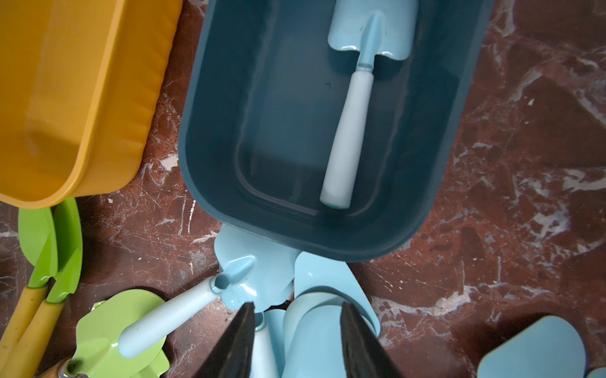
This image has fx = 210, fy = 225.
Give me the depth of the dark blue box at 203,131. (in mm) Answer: Around 155 millimeters.
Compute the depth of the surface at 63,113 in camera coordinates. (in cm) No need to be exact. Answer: Its depth is about 23 centimeters.
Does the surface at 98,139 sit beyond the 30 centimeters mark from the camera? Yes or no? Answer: no
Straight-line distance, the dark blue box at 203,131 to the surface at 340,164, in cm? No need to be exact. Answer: approx 11 centimeters
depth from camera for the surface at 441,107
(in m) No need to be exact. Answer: Looks like 0.13 meters.
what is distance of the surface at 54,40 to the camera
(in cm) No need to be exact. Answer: Around 23 centimeters.
